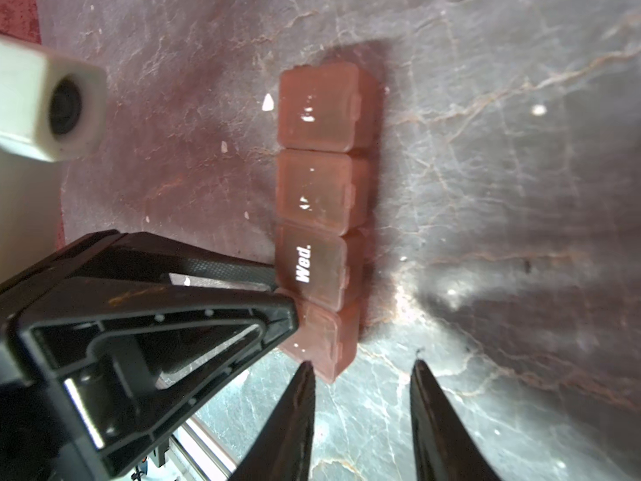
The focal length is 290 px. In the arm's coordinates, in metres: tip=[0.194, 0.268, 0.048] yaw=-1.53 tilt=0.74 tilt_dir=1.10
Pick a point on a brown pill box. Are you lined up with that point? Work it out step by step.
Brown pill box: at (330, 94)
Spot straight below the gripper: (408, 332)
Offset right in the picture ~ -0.019 m
Offset up in the picture ~ 0.088 m
Picture right, in the arm's axes = (cos(yaw), sin(yaw)) = (cos(-1.53), sin(-1.53)) = (0.041, -0.999)
Picture up, in the arm's axes = (-sin(yaw), cos(yaw)) = (0.999, 0.041)
Move = offset right * picture right + offset up * picture up = -0.019 * (0.041, -0.999) + 0.088 * (0.999, 0.041) = (0.087, 0.023) m
New position = tip + move = (0.194, 0.268) + (0.087, 0.023) = (0.281, 0.291) m
Distance to move = sqrt(0.087**2 + 0.023**2) = 0.090 m
Lined up (within 0.02 m)? 0.090 >= 0.02, so no
